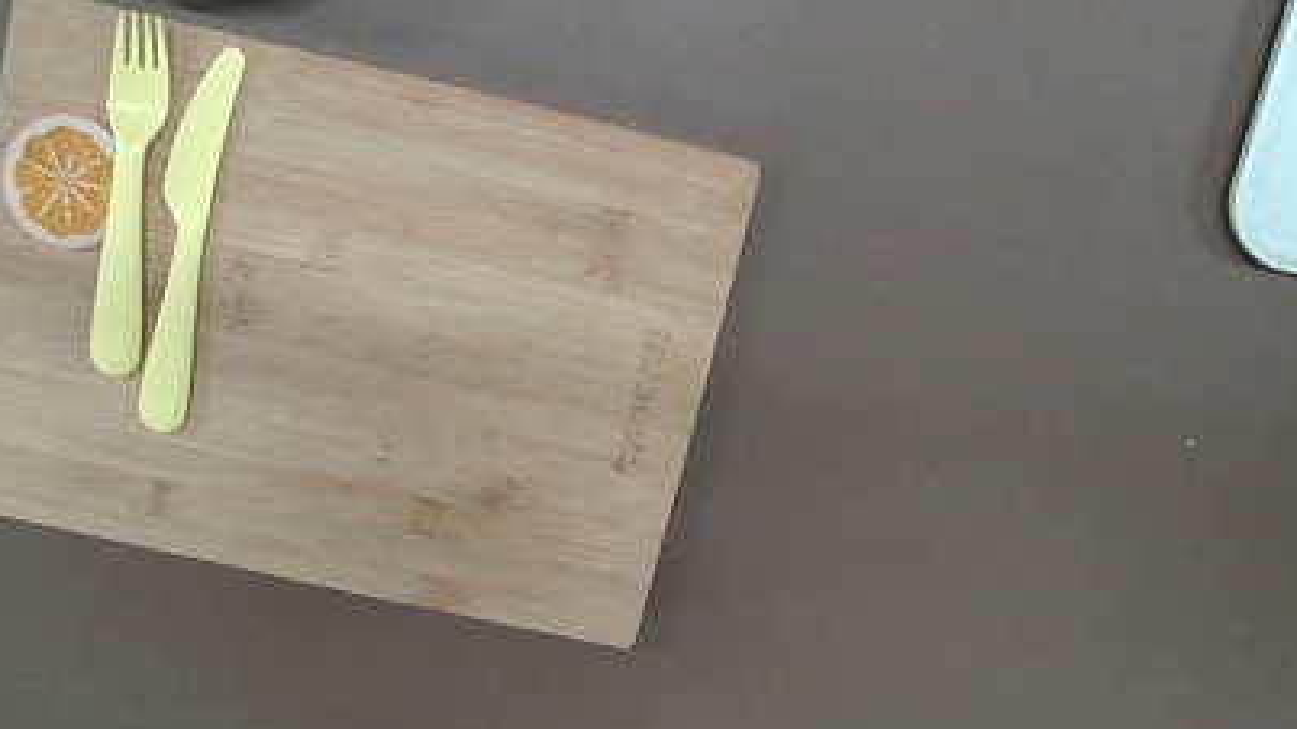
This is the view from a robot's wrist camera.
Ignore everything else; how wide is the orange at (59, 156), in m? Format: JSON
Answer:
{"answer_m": 0.047}
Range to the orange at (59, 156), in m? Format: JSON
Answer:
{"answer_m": 0.539}
